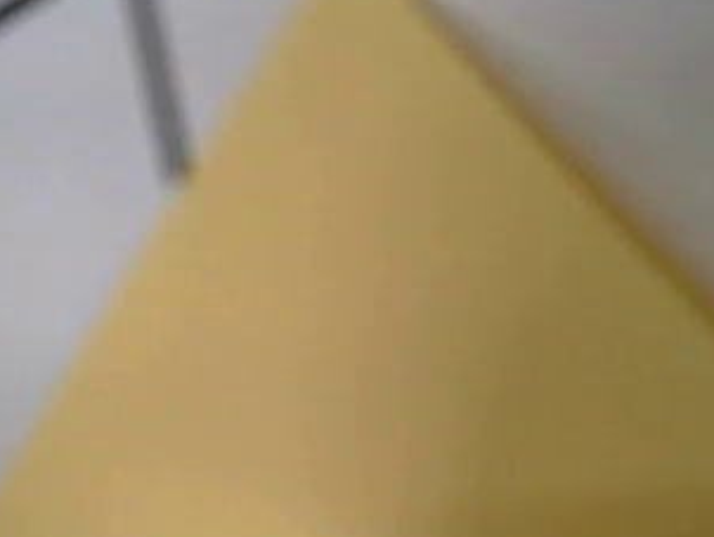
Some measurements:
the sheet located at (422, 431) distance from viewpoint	11 cm
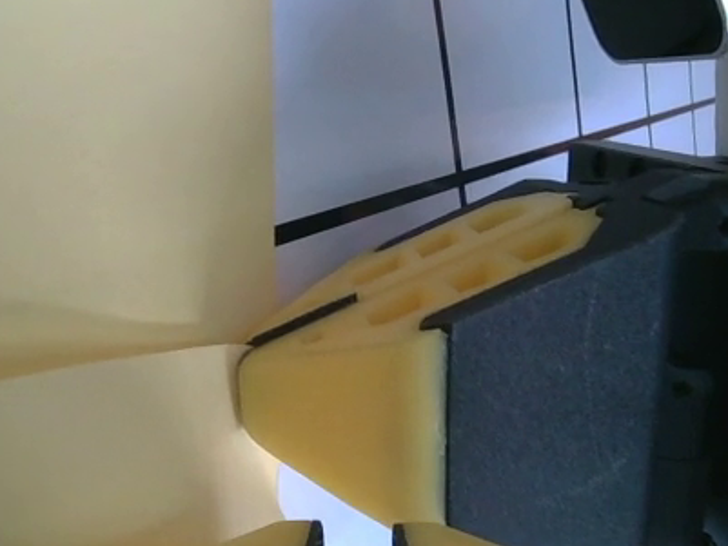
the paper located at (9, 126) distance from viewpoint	10 cm
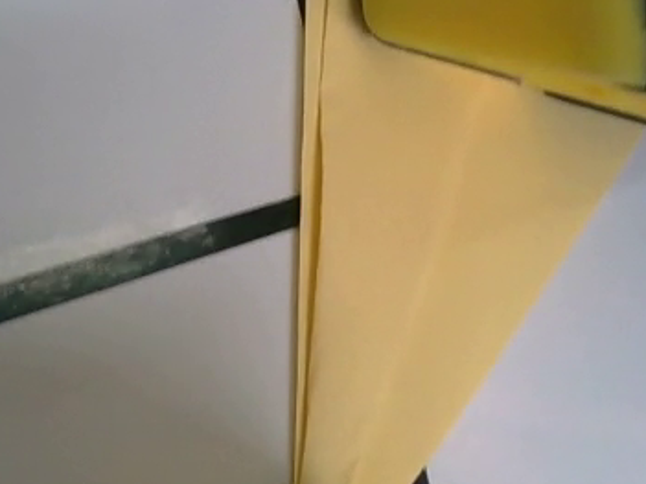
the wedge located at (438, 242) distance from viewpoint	11 cm
